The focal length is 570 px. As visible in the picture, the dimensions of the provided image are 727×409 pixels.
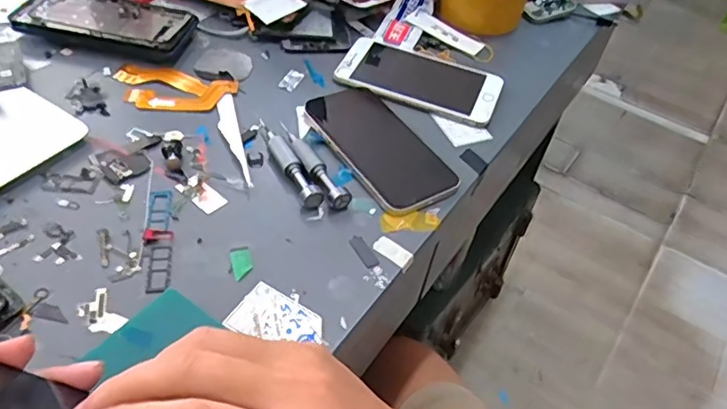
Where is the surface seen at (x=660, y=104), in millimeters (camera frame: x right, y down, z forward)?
(998, -335, 1910)

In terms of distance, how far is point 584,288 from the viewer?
1339 millimetres

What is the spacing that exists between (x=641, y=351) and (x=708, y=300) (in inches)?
10.13

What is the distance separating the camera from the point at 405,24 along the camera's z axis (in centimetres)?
62.4

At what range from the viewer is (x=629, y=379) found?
1.164 m

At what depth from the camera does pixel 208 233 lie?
0.403 metres

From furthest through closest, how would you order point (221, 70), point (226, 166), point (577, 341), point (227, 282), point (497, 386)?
point (577, 341) > point (497, 386) > point (221, 70) > point (226, 166) > point (227, 282)

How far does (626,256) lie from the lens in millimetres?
1409

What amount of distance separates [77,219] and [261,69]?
0.759ft

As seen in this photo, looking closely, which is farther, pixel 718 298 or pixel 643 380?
pixel 718 298

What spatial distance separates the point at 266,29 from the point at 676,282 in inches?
47.28

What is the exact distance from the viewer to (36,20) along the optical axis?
0.534 metres

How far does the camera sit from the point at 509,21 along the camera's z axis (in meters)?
0.647

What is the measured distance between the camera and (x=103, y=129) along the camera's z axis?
465 mm

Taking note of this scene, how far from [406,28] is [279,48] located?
143 millimetres

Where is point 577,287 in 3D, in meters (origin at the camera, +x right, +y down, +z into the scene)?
(0.507, 0.196, 1.341)

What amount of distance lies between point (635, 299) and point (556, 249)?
21.1cm

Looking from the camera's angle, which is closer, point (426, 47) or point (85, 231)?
point (85, 231)

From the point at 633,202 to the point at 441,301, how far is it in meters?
0.949

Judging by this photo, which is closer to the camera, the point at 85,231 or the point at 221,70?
the point at 85,231

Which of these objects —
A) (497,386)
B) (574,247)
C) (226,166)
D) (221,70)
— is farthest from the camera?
(574,247)

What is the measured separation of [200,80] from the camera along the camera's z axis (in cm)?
52.4

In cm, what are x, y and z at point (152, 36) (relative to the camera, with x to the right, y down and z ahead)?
(-20.7, -16.5, 55.4)
